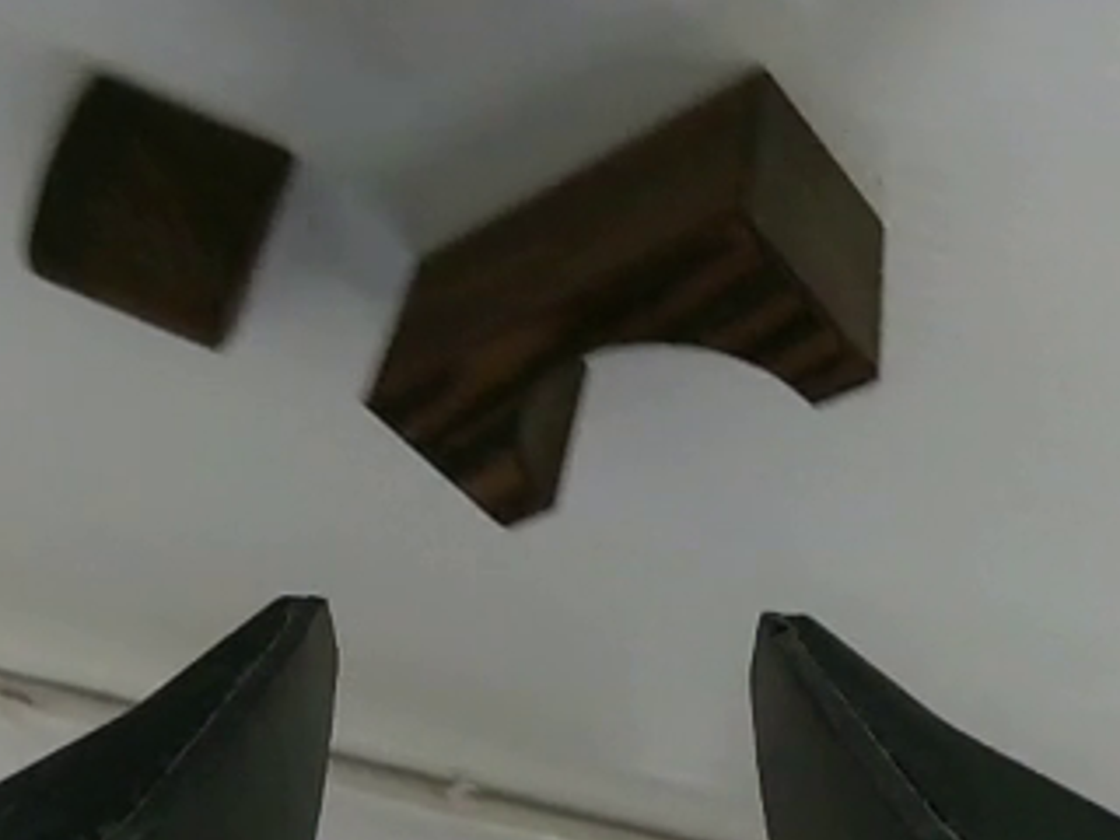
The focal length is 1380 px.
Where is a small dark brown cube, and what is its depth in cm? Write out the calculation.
Position in the image: (155, 208)
Edge pixels: (48, 165), (262, 253)
Span in the image = √((262 − 48)² + (253 − 165)²) = 231 px
Physical span ≈ 3.0 cm
Depth = focal length × physical span / span in the image = 1380 × 3.0 / 231 = 17.9 cm
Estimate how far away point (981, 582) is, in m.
0.23
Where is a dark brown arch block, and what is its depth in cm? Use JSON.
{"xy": [638, 288], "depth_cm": 15.6}
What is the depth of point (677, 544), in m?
0.23
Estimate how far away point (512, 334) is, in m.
0.17
